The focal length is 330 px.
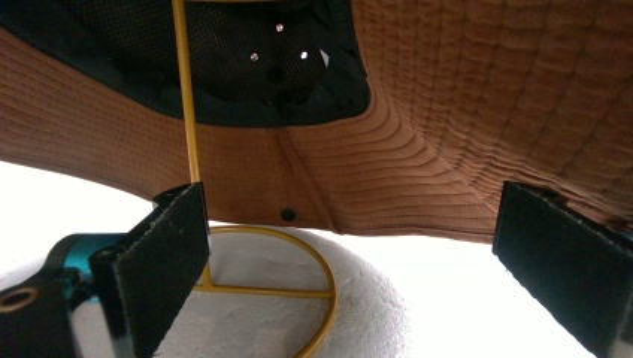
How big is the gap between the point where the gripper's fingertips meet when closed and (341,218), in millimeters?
136

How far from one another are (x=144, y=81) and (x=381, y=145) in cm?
15.0

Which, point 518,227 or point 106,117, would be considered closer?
point 518,227

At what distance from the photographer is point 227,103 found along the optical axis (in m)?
0.213

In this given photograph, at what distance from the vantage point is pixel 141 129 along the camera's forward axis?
0.714 ft

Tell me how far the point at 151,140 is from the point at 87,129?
3.9cm

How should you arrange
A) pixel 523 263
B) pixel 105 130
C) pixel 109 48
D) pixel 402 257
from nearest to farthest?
1. pixel 523 263
2. pixel 109 48
3. pixel 105 130
4. pixel 402 257

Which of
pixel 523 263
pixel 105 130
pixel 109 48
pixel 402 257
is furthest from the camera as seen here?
pixel 402 257

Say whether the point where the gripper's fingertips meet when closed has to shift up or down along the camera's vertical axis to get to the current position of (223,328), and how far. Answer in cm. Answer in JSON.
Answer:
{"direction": "down", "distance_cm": 7.6}

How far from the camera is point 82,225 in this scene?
0.935 ft

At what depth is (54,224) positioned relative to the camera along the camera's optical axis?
0.945ft

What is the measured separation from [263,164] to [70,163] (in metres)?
0.131

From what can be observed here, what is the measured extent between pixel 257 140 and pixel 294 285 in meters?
0.103

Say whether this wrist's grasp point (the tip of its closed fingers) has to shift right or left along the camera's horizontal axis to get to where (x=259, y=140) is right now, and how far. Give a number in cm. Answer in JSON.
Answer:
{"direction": "left", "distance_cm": 5.0}

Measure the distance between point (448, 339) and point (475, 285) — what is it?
5.9 cm

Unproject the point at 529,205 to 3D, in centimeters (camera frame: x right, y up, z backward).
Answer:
(5.5, -0.7, -8.4)

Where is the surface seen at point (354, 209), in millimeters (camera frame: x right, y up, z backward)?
(27, -22, -229)

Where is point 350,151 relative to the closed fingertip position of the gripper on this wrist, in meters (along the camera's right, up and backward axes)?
(0.012, 0.023, -0.089)

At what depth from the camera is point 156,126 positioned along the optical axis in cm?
21.7

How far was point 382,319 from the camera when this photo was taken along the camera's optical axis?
0.185m

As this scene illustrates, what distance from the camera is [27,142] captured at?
20.4 centimetres

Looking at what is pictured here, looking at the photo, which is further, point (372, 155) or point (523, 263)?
point (372, 155)

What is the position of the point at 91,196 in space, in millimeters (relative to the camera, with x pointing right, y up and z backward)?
(-244, -19, -351)

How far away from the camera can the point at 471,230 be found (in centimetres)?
16.9

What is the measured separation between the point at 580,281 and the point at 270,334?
145mm

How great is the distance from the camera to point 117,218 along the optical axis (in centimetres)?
30.1
